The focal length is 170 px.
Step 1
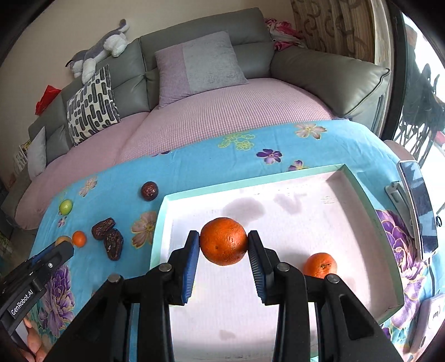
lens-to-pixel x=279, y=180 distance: 9.3in.
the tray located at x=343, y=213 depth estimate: 7.7in.
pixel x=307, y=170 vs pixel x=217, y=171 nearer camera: Pixel x=307, y=170.
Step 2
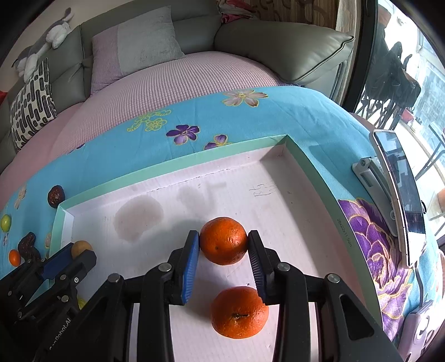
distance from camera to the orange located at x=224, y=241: 4.2in.
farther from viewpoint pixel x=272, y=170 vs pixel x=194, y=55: Pixel x=194, y=55.
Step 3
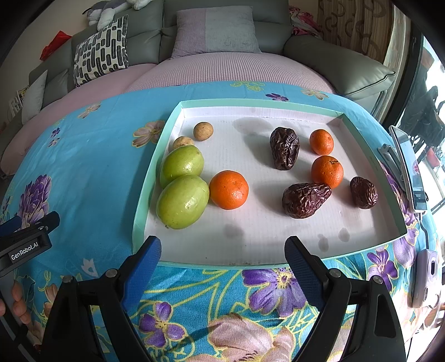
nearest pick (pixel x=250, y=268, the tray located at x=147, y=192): Pixel x=250, y=268.
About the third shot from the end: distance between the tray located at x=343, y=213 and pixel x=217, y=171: 8.8in.
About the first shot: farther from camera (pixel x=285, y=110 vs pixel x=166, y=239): Pixel x=285, y=110.
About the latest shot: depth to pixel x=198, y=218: 5.7in.
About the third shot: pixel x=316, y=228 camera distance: 5.8in.
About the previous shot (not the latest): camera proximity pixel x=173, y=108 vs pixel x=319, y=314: Pixel x=319, y=314.
